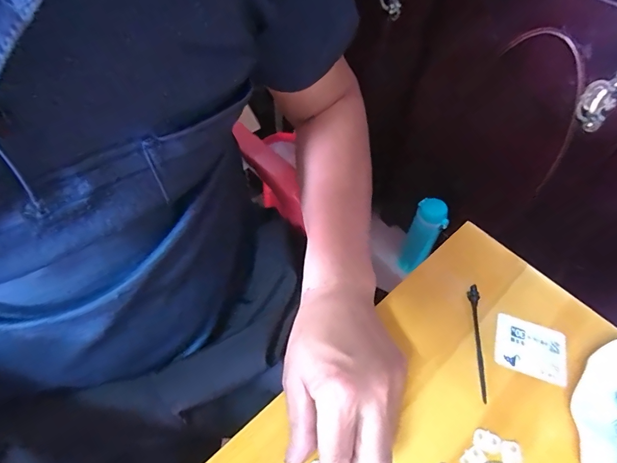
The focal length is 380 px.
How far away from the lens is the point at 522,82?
0.603m

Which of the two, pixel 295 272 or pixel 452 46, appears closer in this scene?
pixel 295 272

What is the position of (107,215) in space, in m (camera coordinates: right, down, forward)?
(-0.129, -0.010, 0.250)

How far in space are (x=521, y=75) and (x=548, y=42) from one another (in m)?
0.069

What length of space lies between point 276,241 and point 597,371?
0.305m

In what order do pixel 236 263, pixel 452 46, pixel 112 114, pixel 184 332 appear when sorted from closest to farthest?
pixel 112 114 < pixel 184 332 < pixel 236 263 < pixel 452 46

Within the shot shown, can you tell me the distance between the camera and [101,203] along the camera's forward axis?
0.241 meters

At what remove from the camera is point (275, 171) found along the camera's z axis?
1.499 ft

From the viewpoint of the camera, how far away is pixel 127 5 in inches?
7.43

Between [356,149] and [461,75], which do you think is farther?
[461,75]

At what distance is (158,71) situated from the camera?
8.53 inches

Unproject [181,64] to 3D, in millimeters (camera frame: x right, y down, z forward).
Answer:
(-73, -96, 221)

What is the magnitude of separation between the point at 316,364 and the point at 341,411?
0.110 feet

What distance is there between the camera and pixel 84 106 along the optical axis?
0.201m

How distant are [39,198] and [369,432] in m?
0.239

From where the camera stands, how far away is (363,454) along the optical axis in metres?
0.250

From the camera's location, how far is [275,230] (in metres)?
0.421

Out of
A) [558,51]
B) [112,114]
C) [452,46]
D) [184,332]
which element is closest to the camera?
[112,114]

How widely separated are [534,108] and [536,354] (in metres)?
0.437

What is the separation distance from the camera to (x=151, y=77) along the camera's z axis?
21.6 centimetres

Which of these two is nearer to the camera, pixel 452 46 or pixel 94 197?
pixel 94 197

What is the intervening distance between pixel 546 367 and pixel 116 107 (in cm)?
38.1

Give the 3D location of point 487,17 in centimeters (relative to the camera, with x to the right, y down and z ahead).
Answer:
(27.2, -32.5, 57.3)
